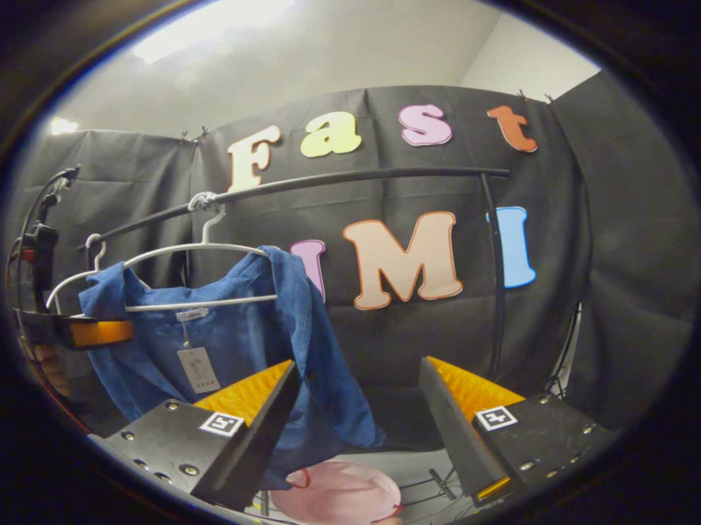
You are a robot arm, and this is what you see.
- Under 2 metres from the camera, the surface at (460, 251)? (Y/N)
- Y
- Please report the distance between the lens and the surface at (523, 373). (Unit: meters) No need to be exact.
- 0.60 metres
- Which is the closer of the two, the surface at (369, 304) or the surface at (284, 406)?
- the surface at (284, 406)
